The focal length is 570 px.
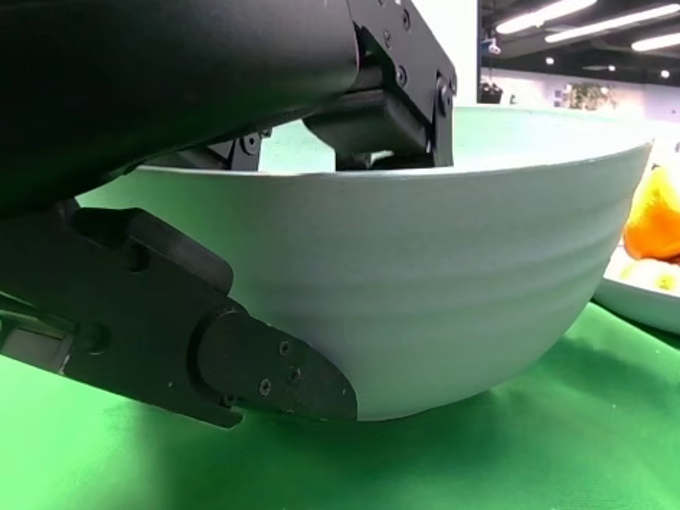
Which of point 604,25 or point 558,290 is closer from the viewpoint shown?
point 558,290

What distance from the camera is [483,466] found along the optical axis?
0.160 meters

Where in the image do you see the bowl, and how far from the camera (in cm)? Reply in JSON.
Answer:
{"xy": [479, 290], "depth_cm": 12.5}

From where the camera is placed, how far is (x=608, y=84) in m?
5.321

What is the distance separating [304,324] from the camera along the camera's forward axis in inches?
5.32

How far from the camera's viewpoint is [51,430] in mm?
187

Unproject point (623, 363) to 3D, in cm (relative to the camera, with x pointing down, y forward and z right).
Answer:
(4.2, 21.3, 11.0)

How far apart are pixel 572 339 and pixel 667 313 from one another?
63 millimetres

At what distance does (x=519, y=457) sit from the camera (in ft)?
0.536

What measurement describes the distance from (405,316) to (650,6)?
6082mm

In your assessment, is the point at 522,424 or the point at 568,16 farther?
the point at 568,16

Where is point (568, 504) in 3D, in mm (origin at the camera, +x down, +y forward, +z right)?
(65, 143, 59)

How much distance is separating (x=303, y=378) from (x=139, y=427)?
8.6 centimetres

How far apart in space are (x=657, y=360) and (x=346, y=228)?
159 millimetres

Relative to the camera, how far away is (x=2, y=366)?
24.0 centimetres

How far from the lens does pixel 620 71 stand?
17.424 ft

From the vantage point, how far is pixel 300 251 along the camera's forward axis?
125 mm

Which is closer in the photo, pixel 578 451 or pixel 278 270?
pixel 278 270
